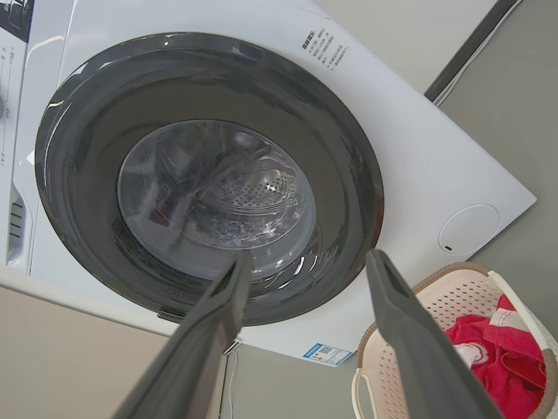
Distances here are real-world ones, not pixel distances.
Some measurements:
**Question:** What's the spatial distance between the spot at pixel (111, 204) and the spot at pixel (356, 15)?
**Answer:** Best guess: 685 mm.

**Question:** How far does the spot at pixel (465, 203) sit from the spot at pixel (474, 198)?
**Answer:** Approximately 15 mm.

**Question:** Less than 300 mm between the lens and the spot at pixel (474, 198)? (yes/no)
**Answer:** no

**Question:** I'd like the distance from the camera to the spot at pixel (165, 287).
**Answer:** Roughly 533 mm.

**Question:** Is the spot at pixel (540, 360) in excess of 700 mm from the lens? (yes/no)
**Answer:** no

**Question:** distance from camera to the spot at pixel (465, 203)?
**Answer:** Depth: 446 mm.

